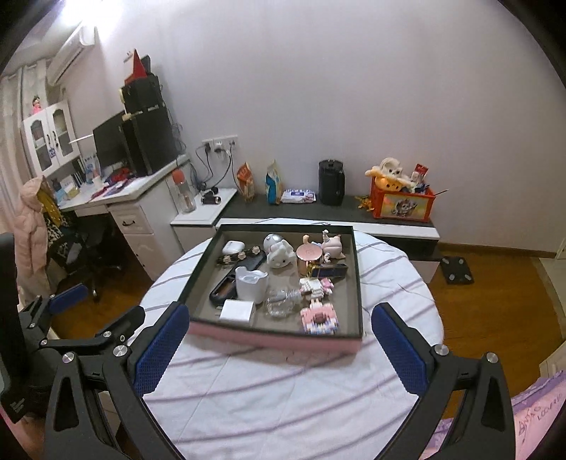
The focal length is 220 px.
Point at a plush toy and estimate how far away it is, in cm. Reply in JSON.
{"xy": [282, 253], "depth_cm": 39.3}
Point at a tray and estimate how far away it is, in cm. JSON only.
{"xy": [264, 331], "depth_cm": 26.5}
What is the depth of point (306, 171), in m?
1.204
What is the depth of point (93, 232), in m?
1.307
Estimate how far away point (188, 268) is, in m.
0.444
